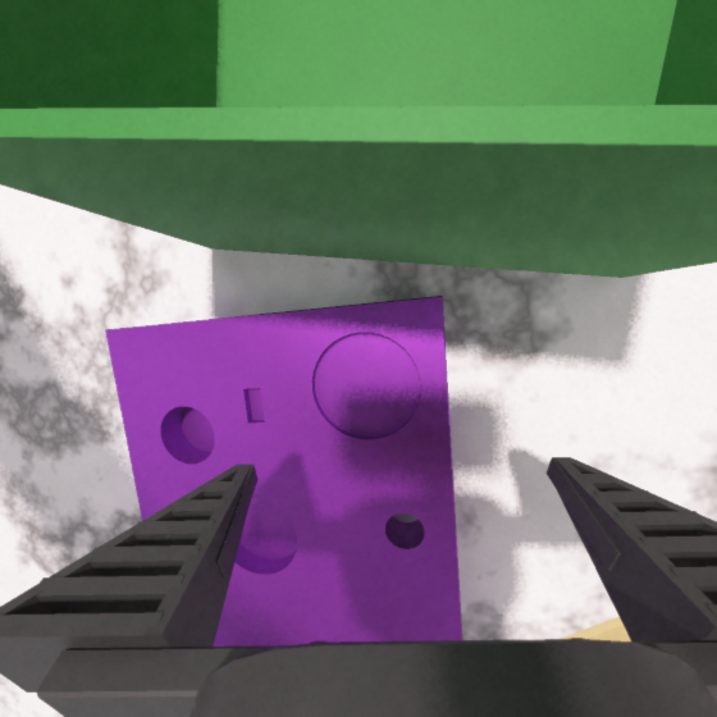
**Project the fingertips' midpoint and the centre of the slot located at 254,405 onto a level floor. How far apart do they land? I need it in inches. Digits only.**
2.5

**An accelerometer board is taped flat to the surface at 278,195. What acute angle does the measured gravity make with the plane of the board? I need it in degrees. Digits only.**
0

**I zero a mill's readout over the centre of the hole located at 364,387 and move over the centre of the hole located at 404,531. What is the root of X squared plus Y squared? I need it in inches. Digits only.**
2.5

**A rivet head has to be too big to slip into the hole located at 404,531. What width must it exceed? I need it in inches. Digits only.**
0.6

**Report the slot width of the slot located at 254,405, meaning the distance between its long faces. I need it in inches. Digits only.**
0.3

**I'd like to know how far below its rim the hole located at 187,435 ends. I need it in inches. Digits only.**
0.5

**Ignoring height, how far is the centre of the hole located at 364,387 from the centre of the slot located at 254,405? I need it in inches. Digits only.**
1.9

